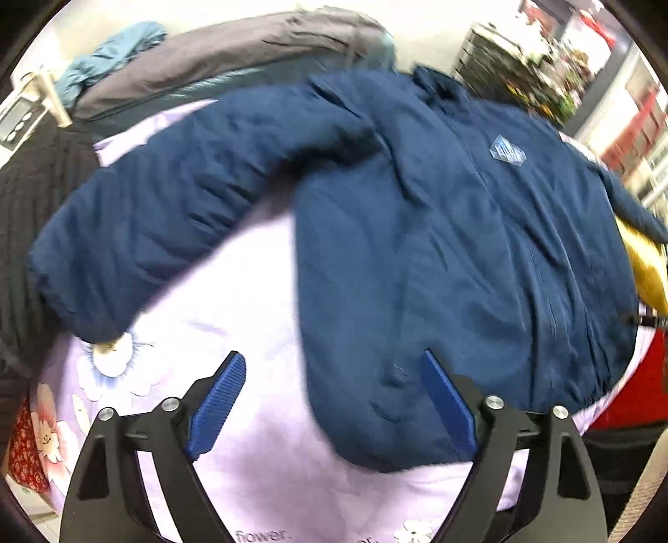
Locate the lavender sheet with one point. (234, 292)
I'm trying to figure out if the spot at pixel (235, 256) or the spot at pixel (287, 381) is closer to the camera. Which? The spot at pixel (287, 381).
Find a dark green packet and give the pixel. No dark green packet in this image.
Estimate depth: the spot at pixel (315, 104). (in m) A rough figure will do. 0.22 m.
